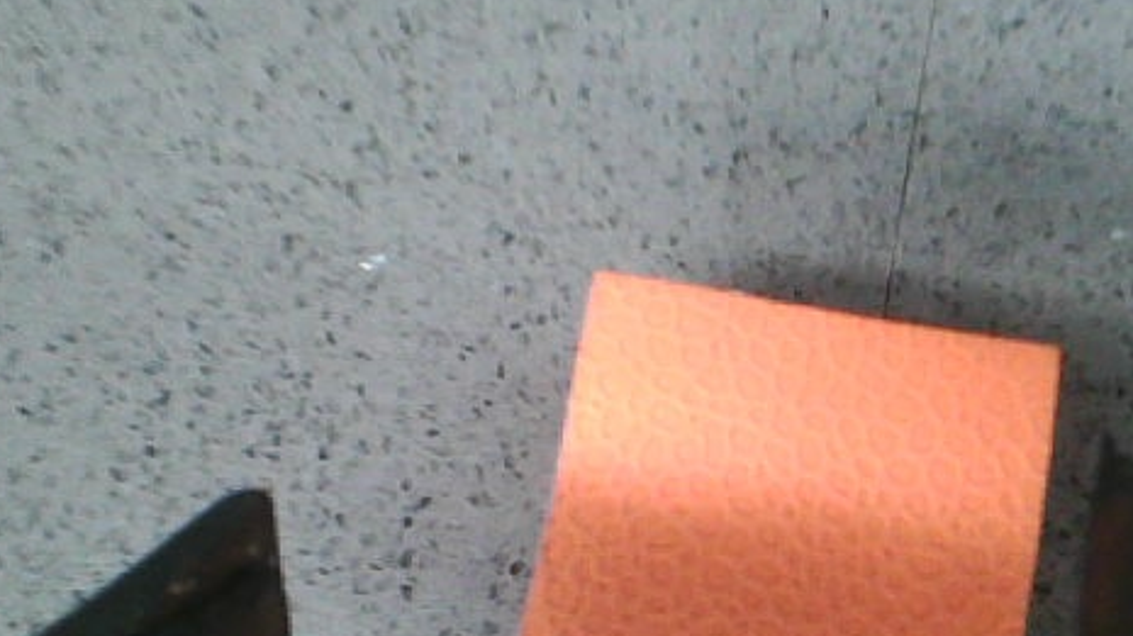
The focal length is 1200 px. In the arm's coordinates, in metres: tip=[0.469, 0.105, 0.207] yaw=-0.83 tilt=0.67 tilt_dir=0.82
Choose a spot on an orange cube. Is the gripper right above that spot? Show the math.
Orange cube: at (776, 622)
Going straight down, the gripper lands at: (708, 574)
Offset right in the image ≈ 0.007 m
Offset up in the image ≈ -0.005 m
Image right, in the arm's axes = (cos(yaw), sin(yaw)) = (cos(-0.83), sin(-0.83)) = (0.675, -0.738)
Image up, in the arm's axes = (-sin(yaw), cos(yaw)) = (0.738, 0.675)
Move = offset right × image right + offset up × image up = 0.007 × (0.675, -0.738) + (-0.005) × (0.738, 0.675) = (0.001, -0.009) m
New position = tip + move = (0.469, 0.105) + (0.001, -0.009) = (0.470, 0.096) m
Length of the move = √(0.001² + (-0.009)²) = 0.009 m
Lined up (within 0.02 m)? 0.009 < 0.02, so yes
